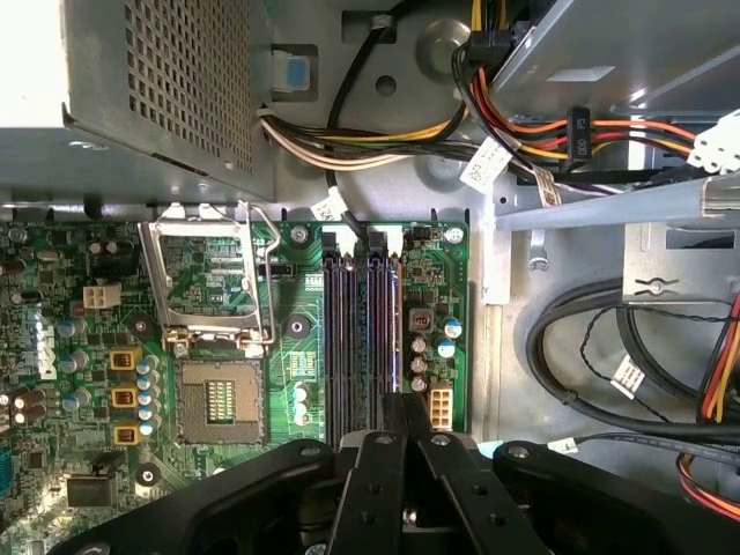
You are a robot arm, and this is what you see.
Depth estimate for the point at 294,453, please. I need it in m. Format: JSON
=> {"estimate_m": 0.109}
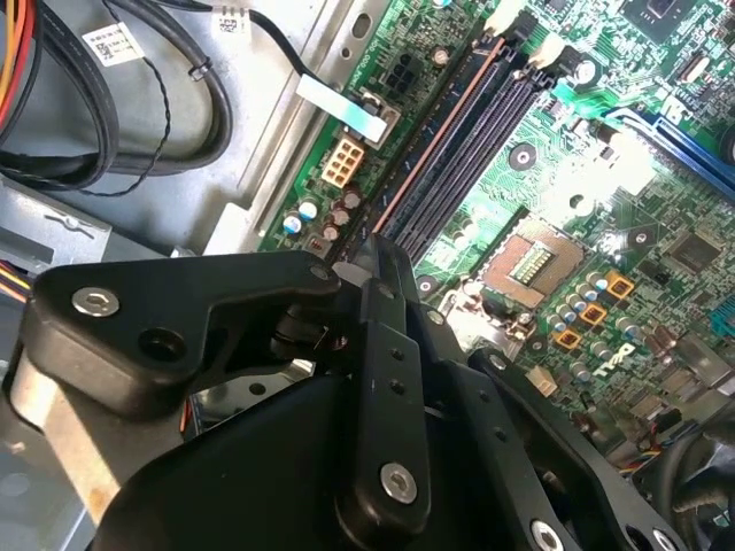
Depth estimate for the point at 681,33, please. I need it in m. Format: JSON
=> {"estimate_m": 0.174}
